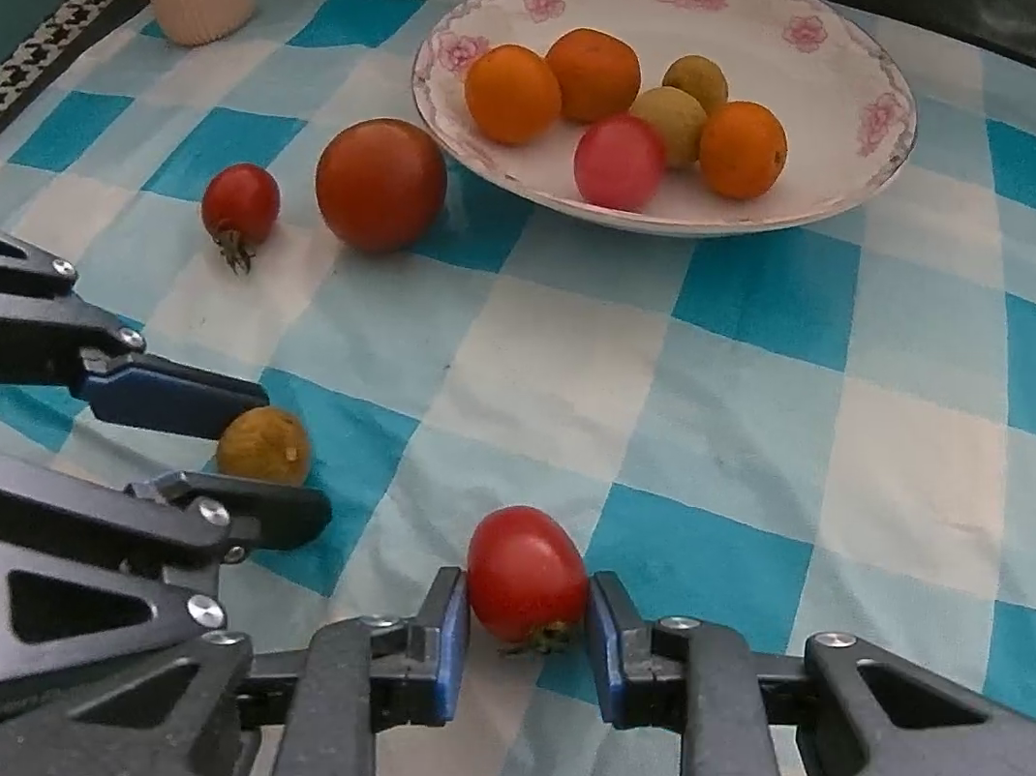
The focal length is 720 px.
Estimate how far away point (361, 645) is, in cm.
9.3
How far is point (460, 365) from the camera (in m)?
0.210
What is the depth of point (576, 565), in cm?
14.0
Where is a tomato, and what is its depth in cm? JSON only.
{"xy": [525, 583], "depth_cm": 13.6}
